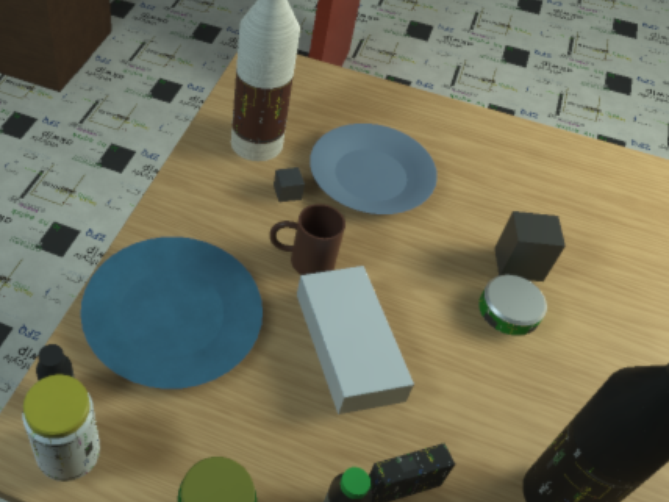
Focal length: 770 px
distance camera to the box located at x=354, y=340	102.6 centimeters
which farther the surface at x=16, y=402 vs the mug located at x=310, y=247	the mug located at x=310, y=247
the mug located at x=310, y=247 / the box located at x=354, y=340 distance	14.5 centimeters
the surface at x=57, y=147 depth (from camera)	236.7 centimeters
closest between the surface at x=358, y=487 and the surface at x=522, y=251	the surface at x=358, y=487
the surface at x=310, y=322 distance to camera	106.7 centimeters
the surface at x=332, y=227 depth from viewpoint	113.1 centimeters
the surface at x=433, y=430 distance to camera	101.9 centimeters
